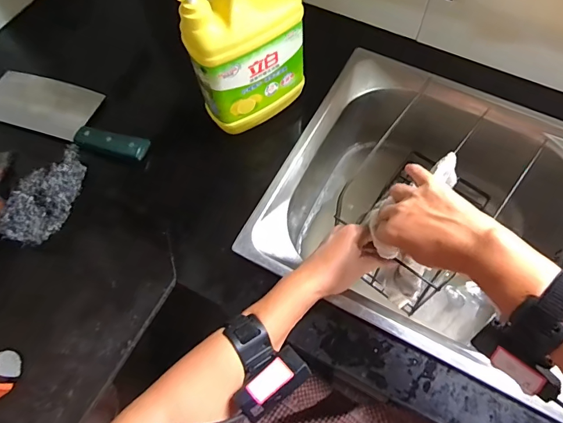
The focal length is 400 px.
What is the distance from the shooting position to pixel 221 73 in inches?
18.65

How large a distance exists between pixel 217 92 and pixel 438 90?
384mm

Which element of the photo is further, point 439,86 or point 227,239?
point 439,86

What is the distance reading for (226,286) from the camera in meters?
0.515

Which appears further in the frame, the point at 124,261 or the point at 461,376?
the point at 124,261

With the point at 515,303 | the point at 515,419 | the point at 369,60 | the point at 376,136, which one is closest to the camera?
the point at 515,303

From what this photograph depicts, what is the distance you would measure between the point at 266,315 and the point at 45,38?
2.454 ft

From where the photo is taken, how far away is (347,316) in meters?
0.488

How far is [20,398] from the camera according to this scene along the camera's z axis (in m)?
0.471

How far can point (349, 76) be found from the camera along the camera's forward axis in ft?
2.044

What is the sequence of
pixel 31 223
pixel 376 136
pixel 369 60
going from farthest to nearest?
pixel 376 136, pixel 369 60, pixel 31 223

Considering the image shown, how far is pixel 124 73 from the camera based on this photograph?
1020 mm

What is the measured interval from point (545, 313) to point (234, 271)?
1.116 ft

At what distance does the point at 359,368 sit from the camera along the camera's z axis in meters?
0.464

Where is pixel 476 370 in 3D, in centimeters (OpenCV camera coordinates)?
(22.0, 17.9, 45.1)

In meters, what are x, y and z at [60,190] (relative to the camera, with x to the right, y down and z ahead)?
(-0.278, -0.028, 0.525)

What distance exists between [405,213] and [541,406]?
27.0cm

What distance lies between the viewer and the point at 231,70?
0.475m

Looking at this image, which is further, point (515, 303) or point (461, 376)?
point (461, 376)

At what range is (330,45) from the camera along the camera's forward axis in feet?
2.129

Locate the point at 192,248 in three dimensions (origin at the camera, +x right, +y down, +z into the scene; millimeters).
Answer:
(-114, 47, 531)

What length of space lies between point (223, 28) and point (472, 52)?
0.412m

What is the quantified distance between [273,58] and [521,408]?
0.492 metres
